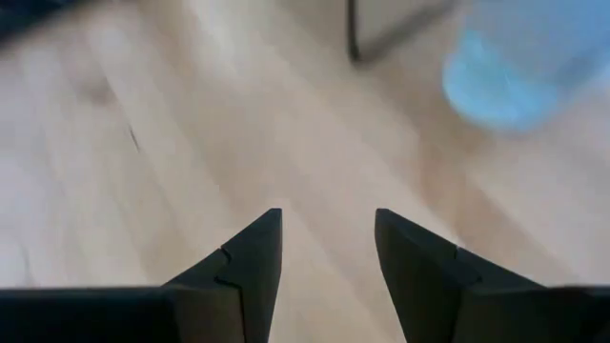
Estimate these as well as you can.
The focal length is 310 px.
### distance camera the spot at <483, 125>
293 mm

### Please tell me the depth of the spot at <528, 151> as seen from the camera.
281 mm

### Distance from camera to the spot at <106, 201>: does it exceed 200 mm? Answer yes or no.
yes

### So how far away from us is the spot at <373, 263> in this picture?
256 mm

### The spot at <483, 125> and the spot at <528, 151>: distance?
44 mm

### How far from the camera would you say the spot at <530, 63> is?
319 mm

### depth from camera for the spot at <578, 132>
281 mm

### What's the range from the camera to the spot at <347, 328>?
236 mm

